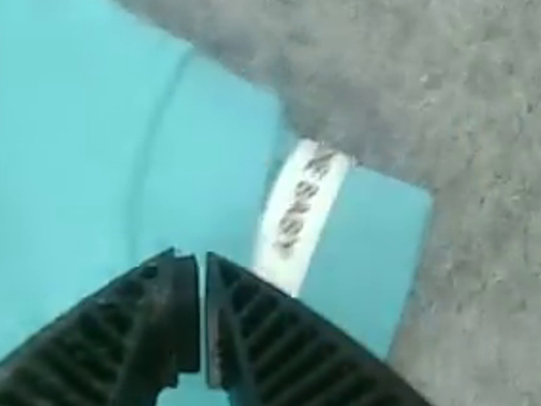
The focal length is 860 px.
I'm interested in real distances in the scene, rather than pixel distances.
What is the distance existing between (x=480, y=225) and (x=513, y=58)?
3.5cm

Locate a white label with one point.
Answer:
(300,216)

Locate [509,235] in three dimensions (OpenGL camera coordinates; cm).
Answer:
(5.0, -0.7, -18.4)

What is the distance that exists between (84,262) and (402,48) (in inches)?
2.93

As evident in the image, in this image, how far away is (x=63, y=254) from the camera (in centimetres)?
15.9

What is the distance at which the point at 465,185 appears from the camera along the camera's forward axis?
0.180 meters

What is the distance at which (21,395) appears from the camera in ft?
0.320

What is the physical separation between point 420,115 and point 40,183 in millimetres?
76

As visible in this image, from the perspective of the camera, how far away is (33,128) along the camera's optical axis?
0.155 meters

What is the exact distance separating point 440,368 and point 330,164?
58mm

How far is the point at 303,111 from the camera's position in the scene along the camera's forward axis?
0.170m

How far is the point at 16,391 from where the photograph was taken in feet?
0.322

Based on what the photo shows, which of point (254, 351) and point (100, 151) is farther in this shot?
point (100, 151)

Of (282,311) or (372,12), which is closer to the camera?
(282,311)

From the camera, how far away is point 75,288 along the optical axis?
0.526ft

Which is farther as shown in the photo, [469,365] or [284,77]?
[469,365]

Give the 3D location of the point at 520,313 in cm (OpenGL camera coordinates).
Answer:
(5.4, -2.4, -18.9)

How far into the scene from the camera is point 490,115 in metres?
0.178
